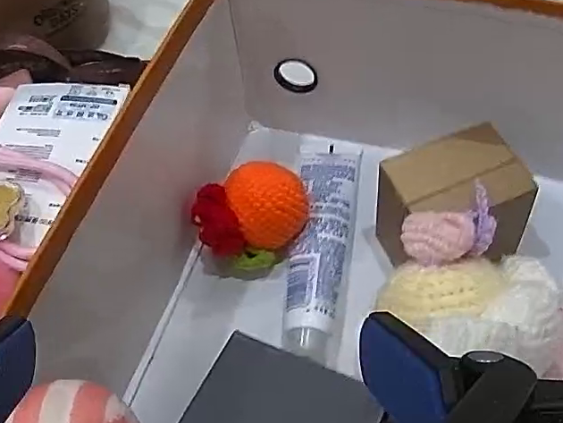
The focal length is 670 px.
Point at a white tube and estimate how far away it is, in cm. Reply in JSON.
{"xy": [318, 249], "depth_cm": 30.8}
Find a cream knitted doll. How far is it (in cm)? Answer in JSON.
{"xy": [475, 295], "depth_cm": 22.1}
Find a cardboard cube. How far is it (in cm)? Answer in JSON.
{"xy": [451, 179], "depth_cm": 26.7}
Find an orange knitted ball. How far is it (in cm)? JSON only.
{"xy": [264, 198], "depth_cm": 30.0}
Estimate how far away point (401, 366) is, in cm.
12.1
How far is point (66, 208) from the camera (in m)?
0.22
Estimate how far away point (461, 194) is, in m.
0.26
